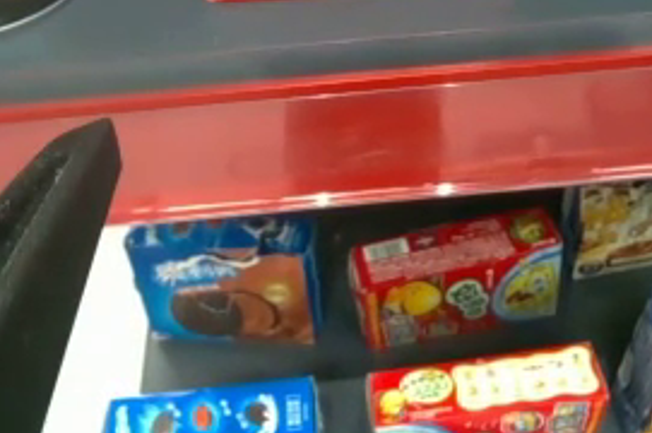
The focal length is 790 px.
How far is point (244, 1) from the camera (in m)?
0.244
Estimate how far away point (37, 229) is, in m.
0.098
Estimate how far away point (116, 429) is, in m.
0.490
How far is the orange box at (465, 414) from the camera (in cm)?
48.1
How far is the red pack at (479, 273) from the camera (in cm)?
56.1
